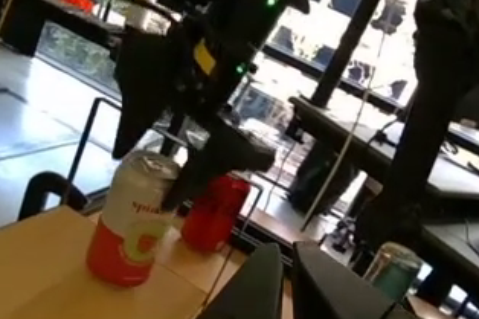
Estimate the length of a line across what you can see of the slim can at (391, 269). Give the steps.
Real span: about 5.3 cm
Opposite edges: (374, 259), (412, 281)
Span in the image = sqrt((412 - 374)^2 + (281 - 259)^2) = 44 px
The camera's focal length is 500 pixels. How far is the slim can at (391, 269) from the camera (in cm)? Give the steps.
Depth = focal length * real span / span in the image = 500 * 5.3 / 44 = 60.2 cm
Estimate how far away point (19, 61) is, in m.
3.924
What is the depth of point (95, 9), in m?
2.430
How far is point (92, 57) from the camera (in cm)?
363.5
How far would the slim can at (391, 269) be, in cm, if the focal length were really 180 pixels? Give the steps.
Depth = focal length * real span / span in the image = 180 * 5.3 / 44 = 21.7 cm
